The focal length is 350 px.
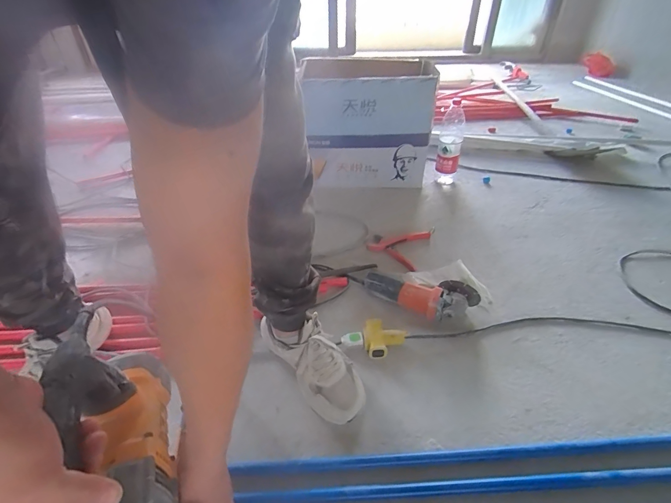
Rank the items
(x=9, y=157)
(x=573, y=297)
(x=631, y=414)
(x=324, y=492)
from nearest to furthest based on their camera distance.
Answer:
(x=9, y=157), (x=324, y=492), (x=631, y=414), (x=573, y=297)

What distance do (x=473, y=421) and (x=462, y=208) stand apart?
81.0 cm

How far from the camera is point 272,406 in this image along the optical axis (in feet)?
2.250

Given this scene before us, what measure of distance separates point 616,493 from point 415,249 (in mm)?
687

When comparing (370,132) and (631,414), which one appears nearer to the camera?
(631,414)

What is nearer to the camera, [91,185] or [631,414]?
[631,414]

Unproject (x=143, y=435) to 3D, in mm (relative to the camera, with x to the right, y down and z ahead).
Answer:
(-192, 183, 347)

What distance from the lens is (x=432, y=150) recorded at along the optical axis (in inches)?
56.42

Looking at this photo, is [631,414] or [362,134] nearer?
[631,414]

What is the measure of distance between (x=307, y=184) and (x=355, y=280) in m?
0.497

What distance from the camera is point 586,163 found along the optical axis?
167.3cm

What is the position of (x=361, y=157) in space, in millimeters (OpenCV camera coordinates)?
(100, -363, 1342)

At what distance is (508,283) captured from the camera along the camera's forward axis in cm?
95.5

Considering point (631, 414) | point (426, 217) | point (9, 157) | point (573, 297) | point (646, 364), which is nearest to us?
point (9, 157)

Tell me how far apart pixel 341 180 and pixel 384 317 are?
67.9cm

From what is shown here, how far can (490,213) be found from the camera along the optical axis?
4.167 ft

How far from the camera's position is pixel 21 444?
0.687 feet

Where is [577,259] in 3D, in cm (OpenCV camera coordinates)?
(72.1, 2.4, 103.4)

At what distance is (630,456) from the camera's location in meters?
0.581

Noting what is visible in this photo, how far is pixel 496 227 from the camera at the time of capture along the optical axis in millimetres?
1185

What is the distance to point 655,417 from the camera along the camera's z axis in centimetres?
65.0

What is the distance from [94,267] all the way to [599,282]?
143.6 centimetres

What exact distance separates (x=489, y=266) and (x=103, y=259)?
1130mm
